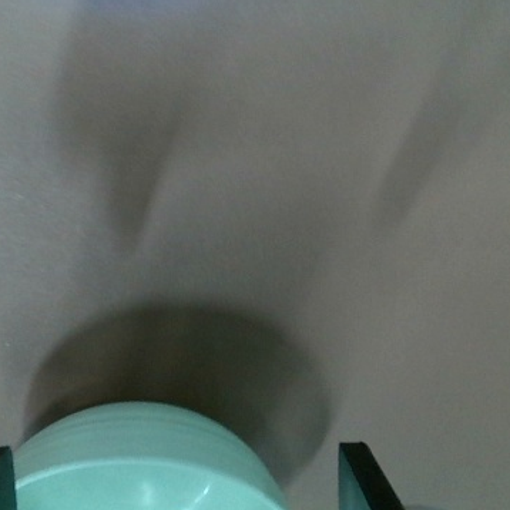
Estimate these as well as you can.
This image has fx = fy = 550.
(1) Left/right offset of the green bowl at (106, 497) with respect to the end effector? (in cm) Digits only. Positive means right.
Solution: -3.7
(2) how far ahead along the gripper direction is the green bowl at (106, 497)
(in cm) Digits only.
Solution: 7.5
